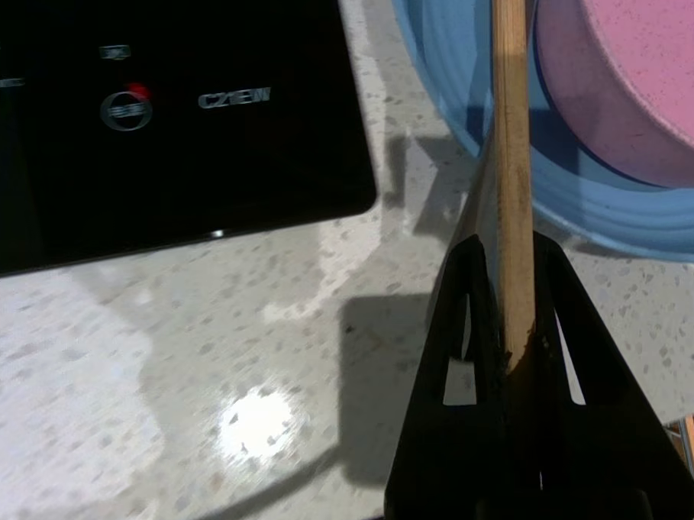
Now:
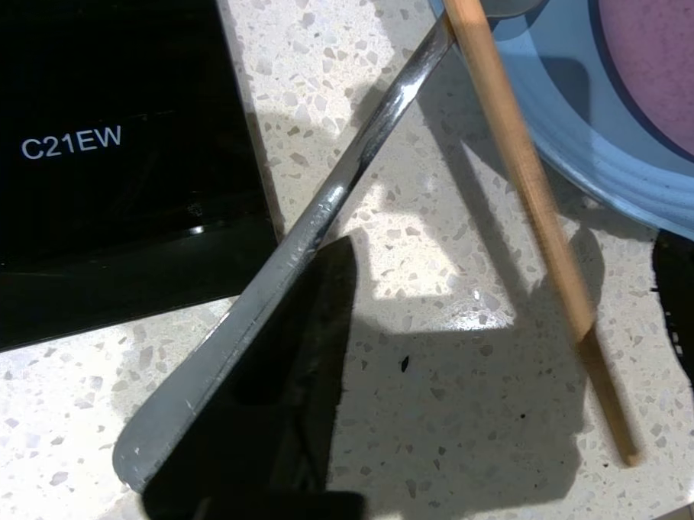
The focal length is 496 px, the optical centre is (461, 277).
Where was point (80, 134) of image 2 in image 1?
[241, 92]
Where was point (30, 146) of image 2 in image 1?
[206, 99]
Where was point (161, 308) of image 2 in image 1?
[289, 223]
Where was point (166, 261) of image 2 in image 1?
[295, 189]
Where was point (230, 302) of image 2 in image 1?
[337, 225]
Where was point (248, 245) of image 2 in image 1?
[355, 181]
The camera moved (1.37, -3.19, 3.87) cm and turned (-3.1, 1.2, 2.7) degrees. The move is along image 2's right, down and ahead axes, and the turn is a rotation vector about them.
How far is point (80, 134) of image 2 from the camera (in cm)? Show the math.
In image 1: (241, 92)
Lens distortion: small
Without the rotation = (241, 92) rotated by (3.1, -1.2, -2.7) degrees = (214, 70)
Disparity in x = 214 - 80 = 134 px
Pixels from centre = 214 - 461 = -247 px
Depth = (focal length · move right - pixels from centre · move ahead) / disparity = (496 · 1.37 - (-247) · 3.87) / 134 = (679.52 - (-955.89)) / 134 = 1635.41 / 134 = 12.2 cm
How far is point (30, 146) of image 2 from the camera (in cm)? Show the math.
In image 1: (206, 99)
Lens distortion: small
Without the rotation = (206, 99) rotated by (3.1, -1.2, -2.7) degrees = (178, 79)
Disparity in x = 178 - 30 = 148 px
Pixels from centre = 178 - 461 = -283 px
Depth = (focal length · move right - pixels from centre · move ahead) / disparity = (496 · 1.37 - (-283) · 3.87) / 148 = (679.52 - (-1095.21)) / 148 = 1774.73 / 148 = 12.0 cm
